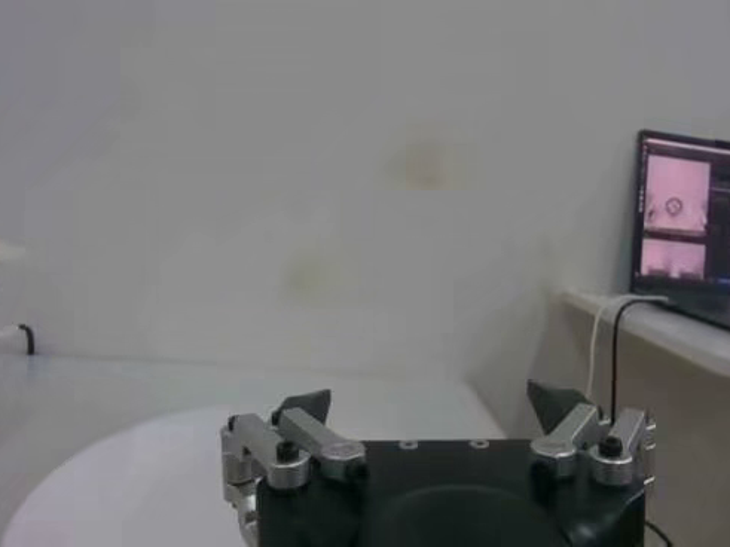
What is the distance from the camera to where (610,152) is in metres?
0.738

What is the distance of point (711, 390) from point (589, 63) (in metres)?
0.556

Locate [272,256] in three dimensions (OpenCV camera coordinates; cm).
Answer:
(-13.0, -2.4, 72.0)

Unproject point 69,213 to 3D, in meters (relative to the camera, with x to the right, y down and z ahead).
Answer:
(-0.405, -0.083, 0.711)

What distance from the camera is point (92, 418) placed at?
54.4 cm

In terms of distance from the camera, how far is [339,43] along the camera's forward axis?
69.5 centimetres

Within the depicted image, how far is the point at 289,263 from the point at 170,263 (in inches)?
6.44

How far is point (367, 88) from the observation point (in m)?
0.704

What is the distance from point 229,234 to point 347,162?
0.195 metres

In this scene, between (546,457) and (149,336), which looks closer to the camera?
(546,457)

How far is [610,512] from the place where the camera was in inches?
5.07

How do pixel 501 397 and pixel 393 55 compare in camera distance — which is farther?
pixel 501 397

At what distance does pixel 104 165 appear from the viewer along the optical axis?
71.0 centimetres

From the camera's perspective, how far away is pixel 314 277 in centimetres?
72.7

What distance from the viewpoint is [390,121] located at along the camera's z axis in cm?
71.0

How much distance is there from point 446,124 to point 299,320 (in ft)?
1.183

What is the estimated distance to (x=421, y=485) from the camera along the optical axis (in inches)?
5.61

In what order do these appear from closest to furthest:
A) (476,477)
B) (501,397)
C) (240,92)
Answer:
(476,477) → (240,92) → (501,397)

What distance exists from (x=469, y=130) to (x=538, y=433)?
0.498 metres

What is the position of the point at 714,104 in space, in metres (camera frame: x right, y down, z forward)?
(0.565, -0.274, 0.743)

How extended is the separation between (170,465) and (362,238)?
0.395 metres

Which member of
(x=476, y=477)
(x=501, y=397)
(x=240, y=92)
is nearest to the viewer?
(x=476, y=477)
